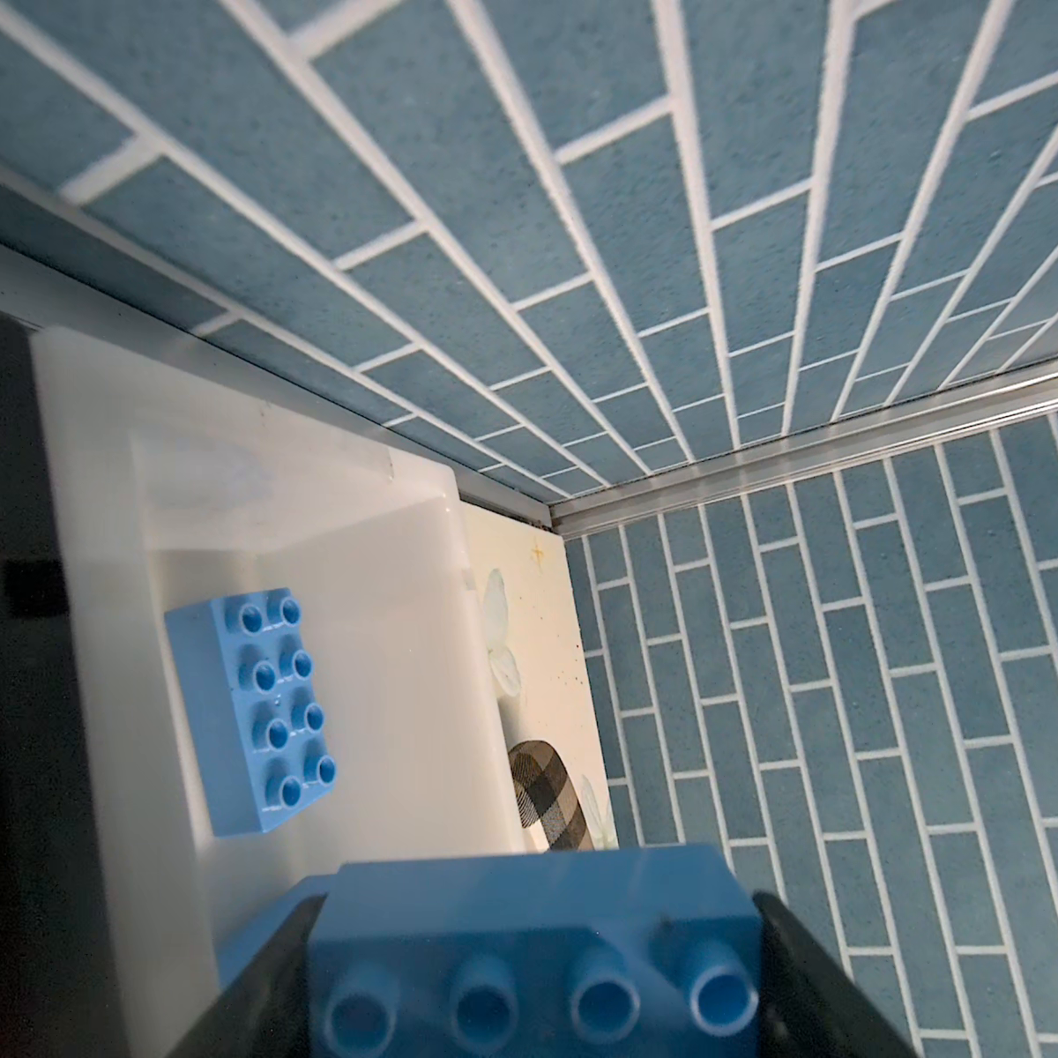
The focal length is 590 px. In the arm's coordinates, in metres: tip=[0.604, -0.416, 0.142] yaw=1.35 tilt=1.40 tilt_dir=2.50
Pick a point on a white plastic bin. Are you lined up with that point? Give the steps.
White plastic bin: at (153, 443)
Spot straight below the gripper: (537, 902)
Offset right in the image ≈ -0.061 m
Offset up in the image ≈ 0.057 m
Image right, in the arm's axes = (cos(yaw), sin(yaw)) = (cos(1.35), sin(1.35)) = (0.219, 0.976)
Image up, in the arm's axes = (-sin(yaw), cos(yaw)) = (-0.976, 0.219)
Move = offset right · image right + offset up · image up = -0.061 · (0.219, 0.976) + 0.057 · (-0.976, 0.219) = (-0.069, -0.047) m
Target = tip + move = (0.604, -0.416) + (-0.069, -0.047) = (0.535, -0.463) m
Distance to move = √((-0.069)² + (-0.047)²) = 0.083 m
Lined up (within 0.02 m)? 0.083 ≥ 0.02, so no
